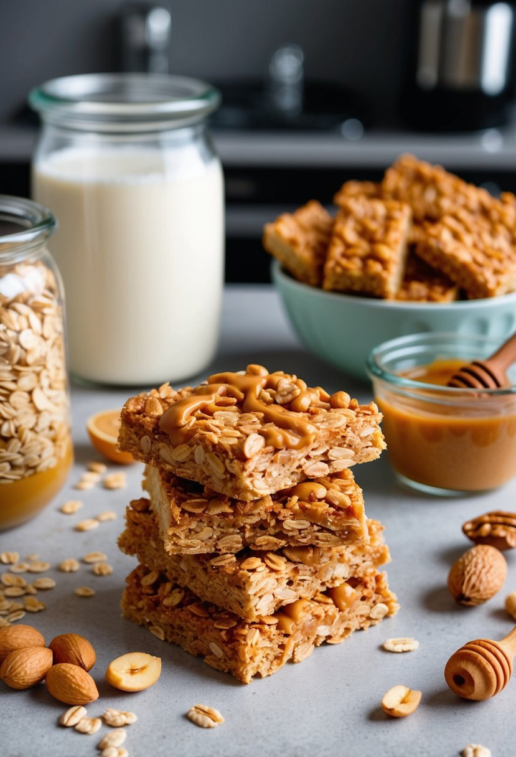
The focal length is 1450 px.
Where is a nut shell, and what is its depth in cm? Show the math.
Location: (477, 575)
Opposite edges: (455, 599), (498, 550)
Apparent size = sqrt((498 - 455)**2 + (599 - 550)**2) = 65 px
True size ~ 2.5 cm
Depth = focal length * true size / apparent size = 1450 * 2.5 / 65 = 55.8 cm
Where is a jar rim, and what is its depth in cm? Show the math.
Location: (124, 101)
Opposite edges: (28, 102), (220, 101)
Apparent size = sqrt((220 - 28)**2 + (102 - 101)**2) = 192 px
True size ~ 9.1 cm
Depth = focal length * true size / apparent size = 1450 * 9.1 / 192 = 68.7 cm
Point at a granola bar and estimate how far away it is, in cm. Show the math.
Location: (260, 635)
Opposite edges: (126, 617), (396, 610)
Apparent size = sqrt((396 - 126)**2 + (617 - 610)**2) = 270 px
True size ~ 9.7 cm
Depth = focal length * true size / apparent size = 1450 * 9.7 / 270 = 52.1 cm
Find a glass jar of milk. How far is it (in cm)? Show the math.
Location: (134, 221)
Opposite edges: (116, 74), (152, 383)
Apparent size = sqrt((152 - 116)**2 + (383 - 74)**2) = 311 px
True size ~ 14.7 cm
Depth = focal length * true size / apparent size = 1450 * 14.7 / 311 = 68.5 cm
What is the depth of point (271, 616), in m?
0.512
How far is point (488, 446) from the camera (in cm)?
60.3
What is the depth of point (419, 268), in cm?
69.6
